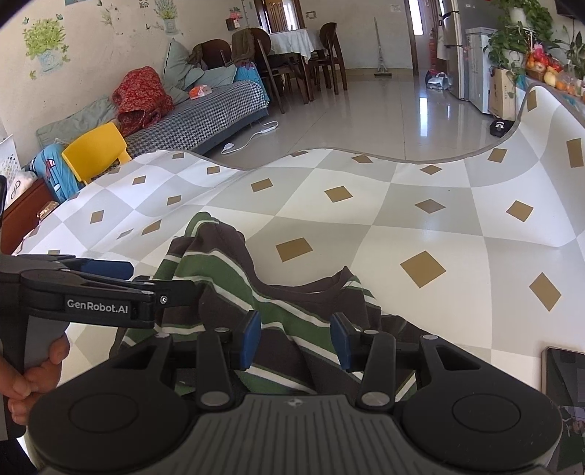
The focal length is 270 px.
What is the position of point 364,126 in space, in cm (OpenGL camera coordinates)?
(47.8, 74.8, -168.1)

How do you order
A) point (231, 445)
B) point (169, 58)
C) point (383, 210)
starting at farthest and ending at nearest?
point (169, 58) → point (383, 210) → point (231, 445)

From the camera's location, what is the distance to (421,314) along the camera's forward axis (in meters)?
0.25

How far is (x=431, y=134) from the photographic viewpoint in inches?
57.31

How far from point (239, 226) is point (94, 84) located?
1790 millimetres

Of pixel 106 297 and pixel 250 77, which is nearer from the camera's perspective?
pixel 106 297

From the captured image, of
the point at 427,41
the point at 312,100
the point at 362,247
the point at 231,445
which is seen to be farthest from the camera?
the point at 427,41

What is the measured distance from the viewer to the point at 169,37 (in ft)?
5.79

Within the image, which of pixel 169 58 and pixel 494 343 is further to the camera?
pixel 169 58

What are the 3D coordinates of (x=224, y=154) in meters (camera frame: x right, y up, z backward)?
(-0.417, 0.516, -1.607)

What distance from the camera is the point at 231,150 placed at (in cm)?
165.4

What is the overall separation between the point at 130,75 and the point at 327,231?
188.1 centimetres

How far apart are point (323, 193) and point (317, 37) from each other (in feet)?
8.59

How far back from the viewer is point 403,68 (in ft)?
11.92

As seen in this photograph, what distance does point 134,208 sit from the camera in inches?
28.63

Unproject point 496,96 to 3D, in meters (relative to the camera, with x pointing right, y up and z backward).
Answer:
(1.440, 1.037, -1.349)

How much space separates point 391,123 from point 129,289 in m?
1.93

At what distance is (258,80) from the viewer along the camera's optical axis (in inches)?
76.73

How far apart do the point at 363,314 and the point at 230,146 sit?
167.2cm

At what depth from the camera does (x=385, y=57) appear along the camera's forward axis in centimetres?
359.9

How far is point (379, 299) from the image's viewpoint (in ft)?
0.92

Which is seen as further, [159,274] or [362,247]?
[362,247]

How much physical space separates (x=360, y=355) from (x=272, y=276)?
257 mm
